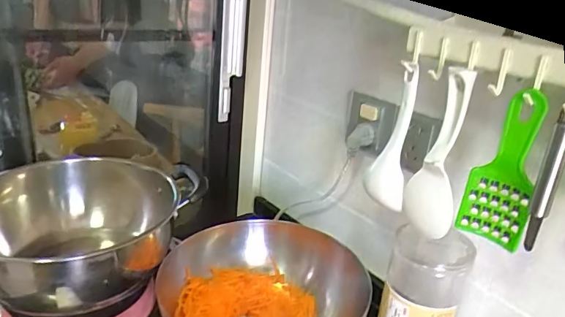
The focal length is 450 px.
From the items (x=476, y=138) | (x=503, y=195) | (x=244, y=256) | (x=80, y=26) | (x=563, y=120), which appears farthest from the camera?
(x=80, y=26)

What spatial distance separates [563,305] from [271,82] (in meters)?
0.587

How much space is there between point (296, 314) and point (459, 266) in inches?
9.59

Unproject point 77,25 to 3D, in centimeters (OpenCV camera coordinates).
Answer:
(-80.5, -52.5, 175.4)

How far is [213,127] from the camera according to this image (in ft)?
3.287

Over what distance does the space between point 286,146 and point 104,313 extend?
450 mm

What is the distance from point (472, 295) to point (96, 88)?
5.493ft

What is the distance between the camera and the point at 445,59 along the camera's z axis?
488 mm

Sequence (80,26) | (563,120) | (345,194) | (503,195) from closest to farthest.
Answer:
(563,120) < (503,195) < (345,194) < (80,26)

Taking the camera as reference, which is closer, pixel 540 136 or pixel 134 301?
pixel 540 136

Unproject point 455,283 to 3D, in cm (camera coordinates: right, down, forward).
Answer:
(21.5, 15.6, 55.3)

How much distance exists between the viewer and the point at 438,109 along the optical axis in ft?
1.900

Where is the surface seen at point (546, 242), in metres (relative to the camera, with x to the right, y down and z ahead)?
(0.301, 0.096, 0.508)

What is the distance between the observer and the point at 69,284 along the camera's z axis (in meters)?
0.499

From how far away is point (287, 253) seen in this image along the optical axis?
0.687 m

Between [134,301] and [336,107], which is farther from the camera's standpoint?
[336,107]

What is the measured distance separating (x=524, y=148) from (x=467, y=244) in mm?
152

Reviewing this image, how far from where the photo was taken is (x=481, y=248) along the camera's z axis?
1.868 feet

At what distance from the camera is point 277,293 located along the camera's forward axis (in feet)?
2.082

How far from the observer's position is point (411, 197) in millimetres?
540

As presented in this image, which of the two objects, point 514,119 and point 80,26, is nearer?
point 514,119

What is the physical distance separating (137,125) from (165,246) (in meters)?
1.078

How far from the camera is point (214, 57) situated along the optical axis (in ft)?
3.260
